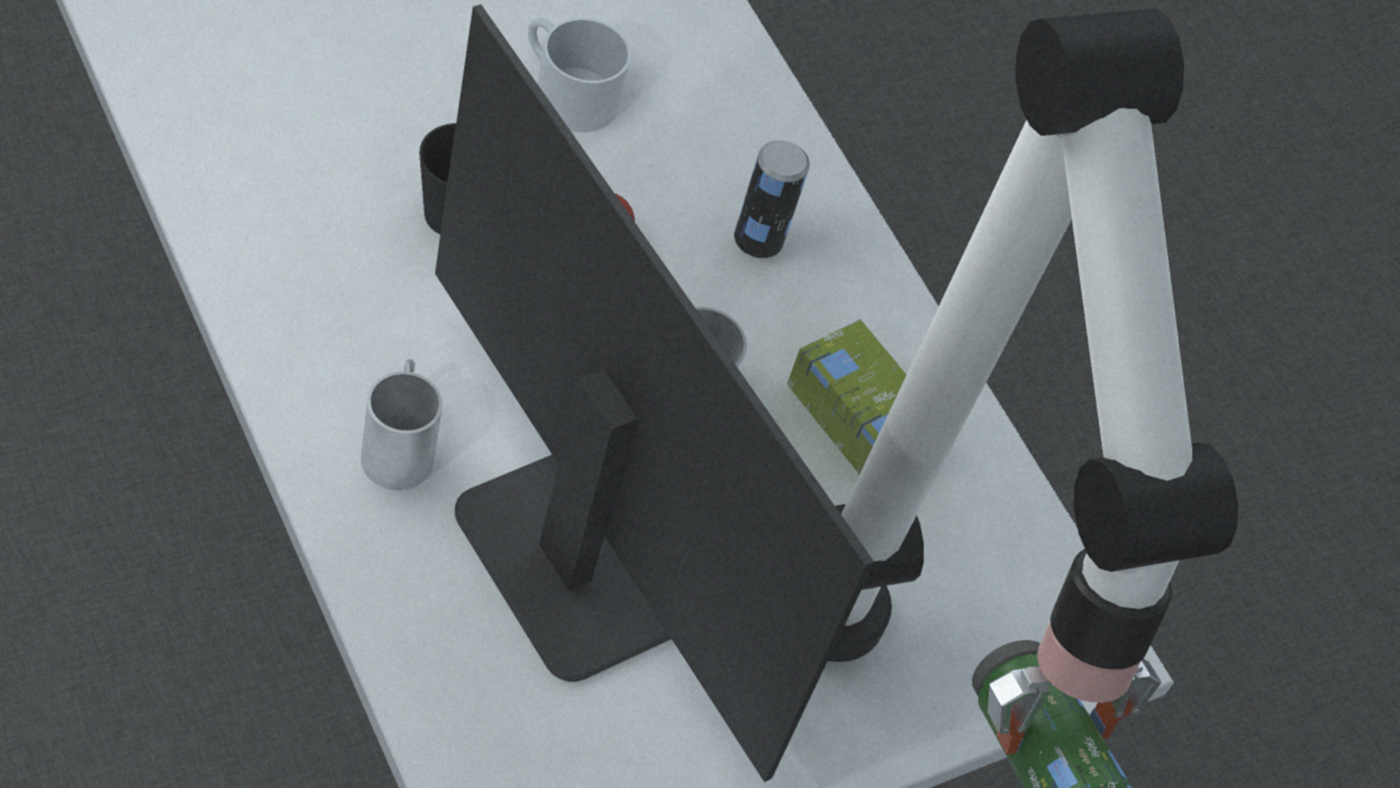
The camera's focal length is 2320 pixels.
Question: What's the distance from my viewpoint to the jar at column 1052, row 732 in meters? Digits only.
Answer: 1.72

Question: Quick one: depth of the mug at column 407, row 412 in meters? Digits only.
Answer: 2.18

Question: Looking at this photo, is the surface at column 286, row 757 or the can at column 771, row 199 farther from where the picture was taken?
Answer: surface at column 286, row 757

